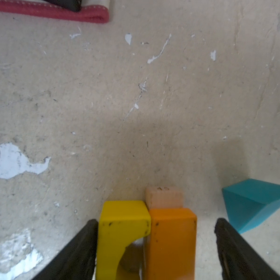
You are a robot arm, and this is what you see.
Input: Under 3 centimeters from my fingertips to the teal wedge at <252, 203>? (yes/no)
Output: No
